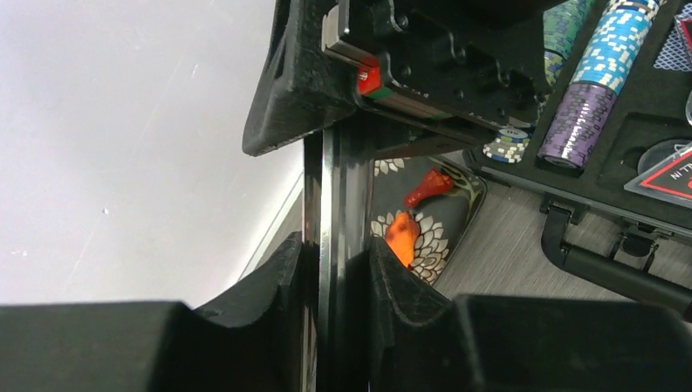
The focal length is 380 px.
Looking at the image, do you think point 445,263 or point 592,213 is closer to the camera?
point 592,213

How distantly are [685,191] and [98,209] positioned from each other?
1.856 feet

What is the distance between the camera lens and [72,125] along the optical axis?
1.227 ft

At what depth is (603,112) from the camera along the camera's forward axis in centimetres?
32.1

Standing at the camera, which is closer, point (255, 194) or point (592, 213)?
point (592, 213)

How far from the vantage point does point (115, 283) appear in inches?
19.31

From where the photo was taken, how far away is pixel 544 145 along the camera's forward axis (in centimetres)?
34.3

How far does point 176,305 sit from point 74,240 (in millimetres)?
492

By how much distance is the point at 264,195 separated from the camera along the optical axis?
0.584 m

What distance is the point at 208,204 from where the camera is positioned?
526mm

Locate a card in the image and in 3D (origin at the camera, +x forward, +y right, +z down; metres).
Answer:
[679, 173], at (0.293, 0.258, -0.018)

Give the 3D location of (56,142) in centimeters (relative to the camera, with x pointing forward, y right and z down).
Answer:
(37.2, -29.3, -5.4)

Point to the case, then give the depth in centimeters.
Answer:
(642,125), 31.8 centimeters

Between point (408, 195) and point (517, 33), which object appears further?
point (408, 195)

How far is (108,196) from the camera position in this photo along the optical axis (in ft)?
1.415

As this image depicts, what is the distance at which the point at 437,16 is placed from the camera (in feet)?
0.279

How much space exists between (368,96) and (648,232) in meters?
0.313

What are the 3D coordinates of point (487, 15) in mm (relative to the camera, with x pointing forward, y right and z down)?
(93, 35, -45)

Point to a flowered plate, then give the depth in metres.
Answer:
[426,254], 0.438 metres

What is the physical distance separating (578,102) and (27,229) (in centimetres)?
55.8
